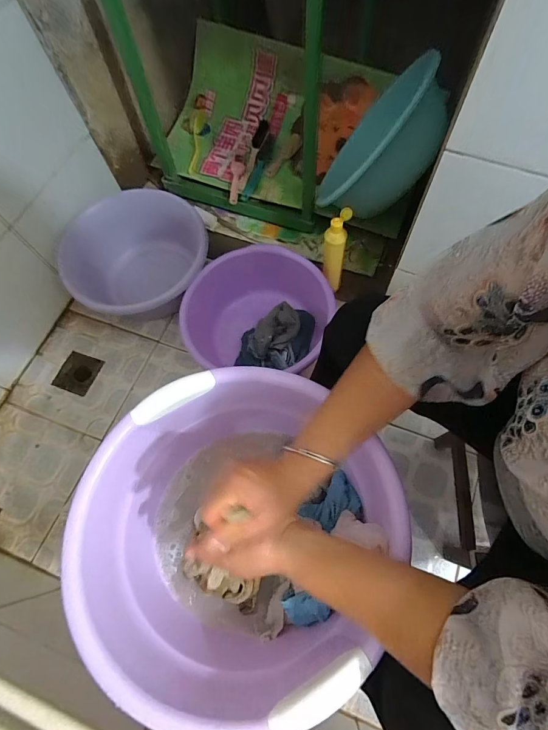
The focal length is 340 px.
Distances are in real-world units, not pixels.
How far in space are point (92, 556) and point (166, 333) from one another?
0.661m

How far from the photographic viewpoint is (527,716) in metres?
0.198

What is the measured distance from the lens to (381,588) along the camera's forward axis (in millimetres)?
281

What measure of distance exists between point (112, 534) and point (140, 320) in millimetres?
689

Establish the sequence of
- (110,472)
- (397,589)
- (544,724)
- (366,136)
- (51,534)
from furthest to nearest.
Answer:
(366,136), (51,534), (110,472), (397,589), (544,724)

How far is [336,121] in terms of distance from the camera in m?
1.102

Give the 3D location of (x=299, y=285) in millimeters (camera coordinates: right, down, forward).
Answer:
(76, -205, 960)

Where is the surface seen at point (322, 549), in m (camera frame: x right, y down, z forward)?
(0.050, 0.184, 0.319)

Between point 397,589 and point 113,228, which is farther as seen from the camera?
point 113,228

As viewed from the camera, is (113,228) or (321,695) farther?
(113,228)

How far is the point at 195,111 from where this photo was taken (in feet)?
3.877

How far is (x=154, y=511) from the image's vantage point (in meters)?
0.525

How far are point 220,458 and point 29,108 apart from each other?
89.3cm

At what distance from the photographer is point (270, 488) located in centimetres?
32.8

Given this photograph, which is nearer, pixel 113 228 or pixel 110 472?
pixel 110 472

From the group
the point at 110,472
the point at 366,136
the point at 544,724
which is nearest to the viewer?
the point at 544,724

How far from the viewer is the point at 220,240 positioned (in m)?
1.087

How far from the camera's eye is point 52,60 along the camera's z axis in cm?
87.0

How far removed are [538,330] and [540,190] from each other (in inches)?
14.94

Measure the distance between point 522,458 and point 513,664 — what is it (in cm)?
15.1

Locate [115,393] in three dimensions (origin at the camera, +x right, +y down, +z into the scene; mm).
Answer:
(-405, 85, 928)

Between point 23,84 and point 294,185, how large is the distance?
0.636 meters

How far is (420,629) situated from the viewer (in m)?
0.249
